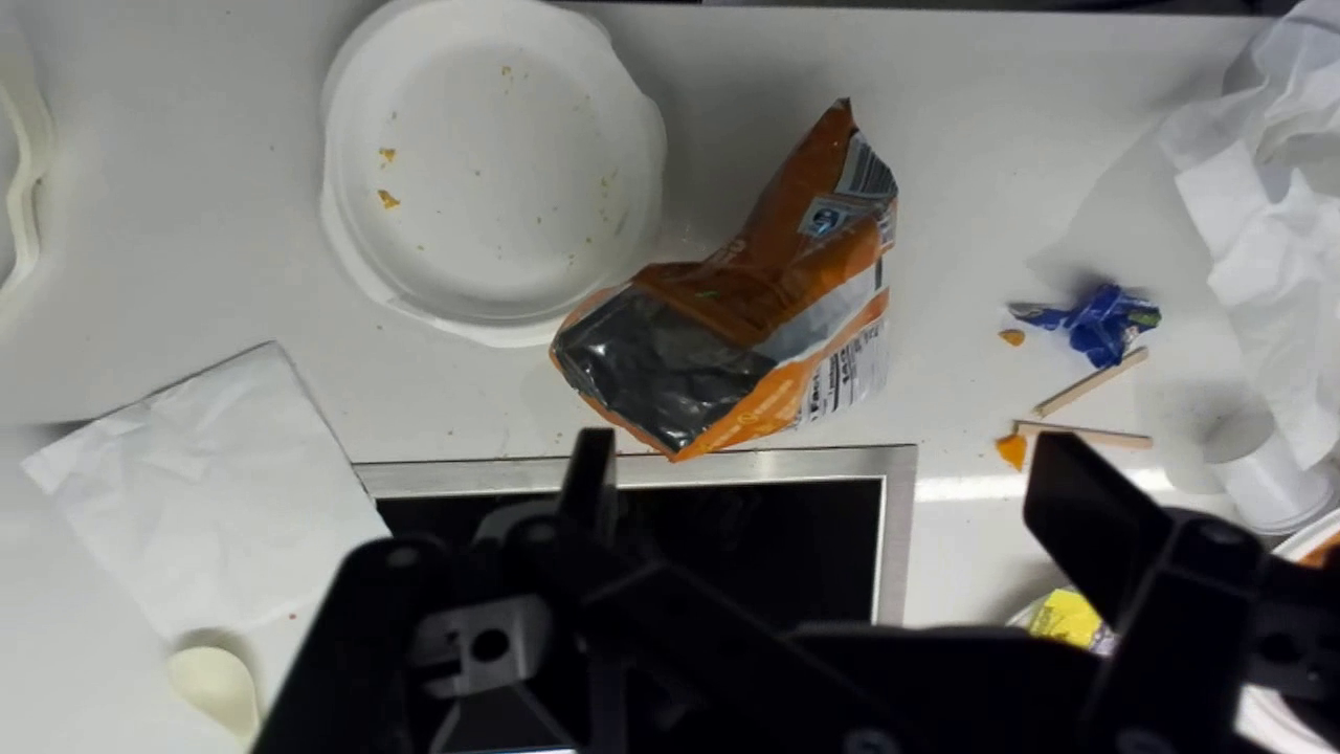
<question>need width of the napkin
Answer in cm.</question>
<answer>12.8</answer>
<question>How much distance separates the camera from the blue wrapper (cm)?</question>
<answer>37.8</answer>
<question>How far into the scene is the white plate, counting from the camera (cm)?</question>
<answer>33.3</answer>
